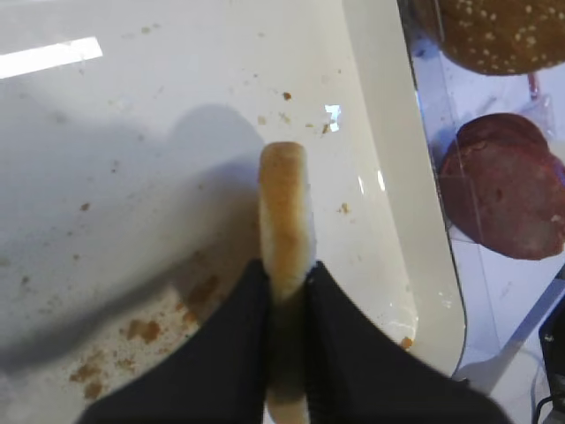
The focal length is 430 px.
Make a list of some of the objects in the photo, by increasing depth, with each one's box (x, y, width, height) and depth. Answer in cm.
seeded burger bun: [260, 142, 55, 160], 10.8 cm
white plastic tray: [0, 0, 464, 424], 14.4 cm
seeded burger bun: [412, 0, 153, 75], 18.9 cm
red meat slice: [440, 135, 125, 125], 21.3 cm
red meat slice: [447, 113, 102, 42], 22.3 cm
clear plastic container: [399, 1, 166, 368], 32.0 cm

